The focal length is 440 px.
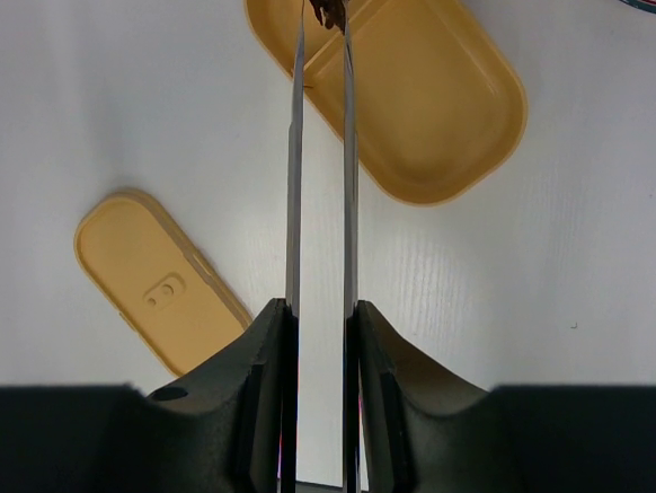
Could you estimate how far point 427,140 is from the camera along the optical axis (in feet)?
1.008

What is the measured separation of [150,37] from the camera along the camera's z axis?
1.077 ft

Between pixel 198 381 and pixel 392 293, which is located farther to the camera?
pixel 392 293

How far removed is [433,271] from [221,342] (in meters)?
0.193

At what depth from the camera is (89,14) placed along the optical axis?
332 millimetres

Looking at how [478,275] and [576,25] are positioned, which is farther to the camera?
[478,275]

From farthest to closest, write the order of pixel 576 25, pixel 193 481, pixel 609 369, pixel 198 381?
1. pixel 609 369
2. pixel 576 25
3. pixel 198 381
4. pixel 193 481

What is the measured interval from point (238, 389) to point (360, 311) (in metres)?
0.062

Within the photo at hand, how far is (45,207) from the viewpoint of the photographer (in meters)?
0.391

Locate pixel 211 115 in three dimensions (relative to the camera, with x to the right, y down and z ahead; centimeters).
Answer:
(-8.9, -9.9, 33.6)

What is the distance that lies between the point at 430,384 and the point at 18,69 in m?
0.424

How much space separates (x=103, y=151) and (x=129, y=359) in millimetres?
196

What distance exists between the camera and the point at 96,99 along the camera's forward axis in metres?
0.351

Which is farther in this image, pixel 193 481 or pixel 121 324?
pixel 121 324

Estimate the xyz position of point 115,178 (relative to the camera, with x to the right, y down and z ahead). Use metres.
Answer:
(-0.178, -0.057, 0.369)

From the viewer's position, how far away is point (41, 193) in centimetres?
38.8

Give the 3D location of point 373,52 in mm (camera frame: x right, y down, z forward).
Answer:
(31, -131, 298)

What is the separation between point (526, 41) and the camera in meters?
0.280

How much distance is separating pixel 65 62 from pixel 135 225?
138 millimetres

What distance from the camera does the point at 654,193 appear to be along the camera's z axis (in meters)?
0.291

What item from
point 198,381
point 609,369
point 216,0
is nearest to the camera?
point 198,381

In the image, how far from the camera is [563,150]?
0.967 feet

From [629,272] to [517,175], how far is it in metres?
0.106
